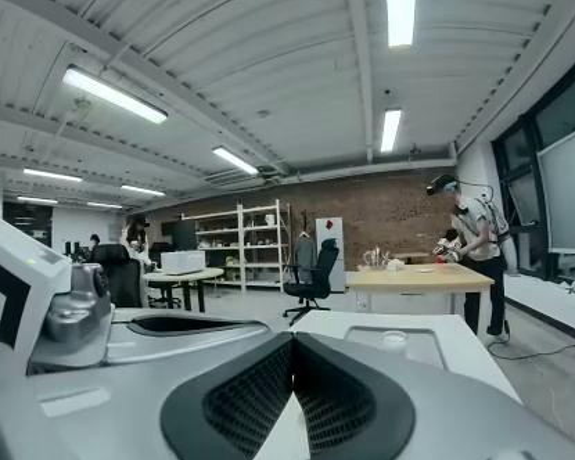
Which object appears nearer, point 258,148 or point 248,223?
point 258,148

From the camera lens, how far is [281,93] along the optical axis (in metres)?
1.991

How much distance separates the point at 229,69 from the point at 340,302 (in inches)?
121.27

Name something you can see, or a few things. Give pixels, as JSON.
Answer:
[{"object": "cup", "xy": [395, 338]}]

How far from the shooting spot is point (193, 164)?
3797 mm

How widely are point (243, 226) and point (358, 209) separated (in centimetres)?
222.1

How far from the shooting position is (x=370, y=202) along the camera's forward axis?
365.1 cm

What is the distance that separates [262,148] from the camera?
3.180 metres

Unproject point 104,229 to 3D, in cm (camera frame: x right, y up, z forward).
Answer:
(-513.5, 7.1, 488.5)

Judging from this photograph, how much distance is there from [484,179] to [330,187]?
8.489 feet

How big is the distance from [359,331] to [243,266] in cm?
372.2

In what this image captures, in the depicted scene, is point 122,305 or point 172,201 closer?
point 122,305

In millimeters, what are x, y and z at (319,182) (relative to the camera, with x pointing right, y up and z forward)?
(621, 946, 4043)

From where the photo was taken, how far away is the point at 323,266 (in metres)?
2.357

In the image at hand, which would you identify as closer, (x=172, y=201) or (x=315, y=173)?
(x=315, y=173)

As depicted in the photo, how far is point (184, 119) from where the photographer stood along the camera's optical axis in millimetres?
2316

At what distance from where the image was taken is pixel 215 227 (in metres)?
4.653

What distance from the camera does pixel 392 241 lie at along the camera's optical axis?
11.361 feet
